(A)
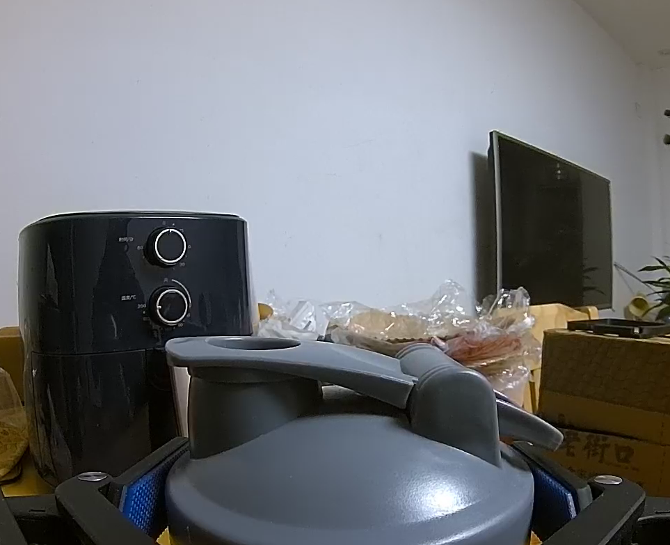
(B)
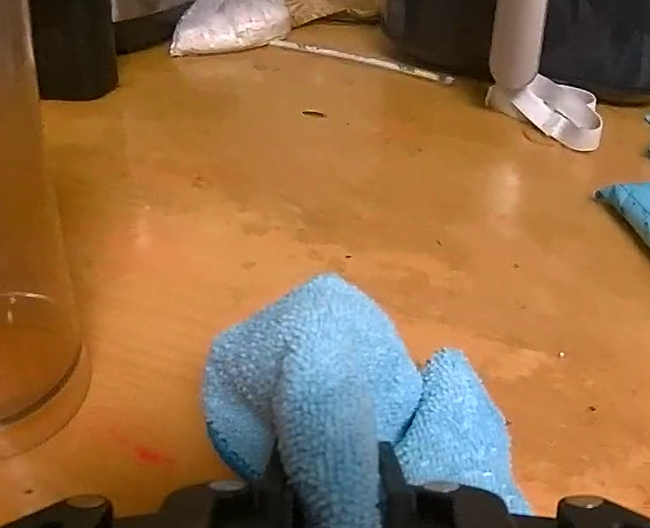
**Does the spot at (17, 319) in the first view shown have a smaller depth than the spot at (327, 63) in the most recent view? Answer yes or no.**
no

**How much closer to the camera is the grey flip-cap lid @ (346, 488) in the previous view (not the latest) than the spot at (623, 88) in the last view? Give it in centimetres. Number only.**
37.2

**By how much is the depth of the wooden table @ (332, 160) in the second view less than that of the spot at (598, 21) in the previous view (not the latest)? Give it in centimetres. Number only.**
191.4

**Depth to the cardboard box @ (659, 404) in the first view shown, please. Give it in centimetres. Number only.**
37.0

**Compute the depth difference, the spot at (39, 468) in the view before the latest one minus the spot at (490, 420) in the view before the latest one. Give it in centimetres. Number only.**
36.0

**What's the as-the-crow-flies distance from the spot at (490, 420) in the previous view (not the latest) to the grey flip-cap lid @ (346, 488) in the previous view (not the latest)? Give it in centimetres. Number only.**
3.4

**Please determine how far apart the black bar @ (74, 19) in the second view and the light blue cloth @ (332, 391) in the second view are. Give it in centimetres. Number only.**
41.6

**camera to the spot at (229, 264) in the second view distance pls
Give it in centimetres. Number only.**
29.3

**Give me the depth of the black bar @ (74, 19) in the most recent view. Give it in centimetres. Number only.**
43.3

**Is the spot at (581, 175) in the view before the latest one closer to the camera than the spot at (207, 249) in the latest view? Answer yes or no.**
no

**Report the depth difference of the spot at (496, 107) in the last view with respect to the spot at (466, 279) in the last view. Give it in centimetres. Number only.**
16.4

